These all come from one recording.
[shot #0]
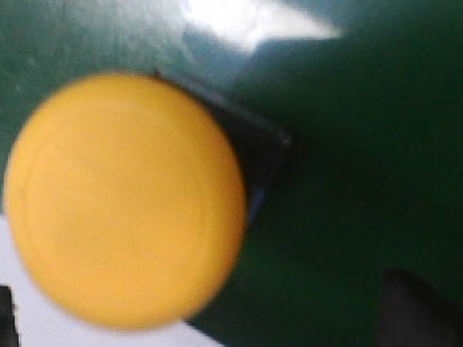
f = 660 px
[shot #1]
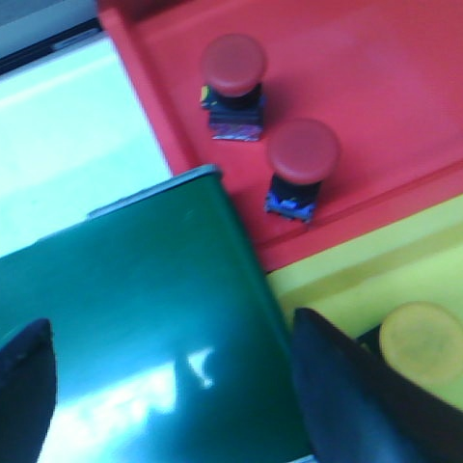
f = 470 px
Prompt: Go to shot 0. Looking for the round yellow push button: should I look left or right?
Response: left

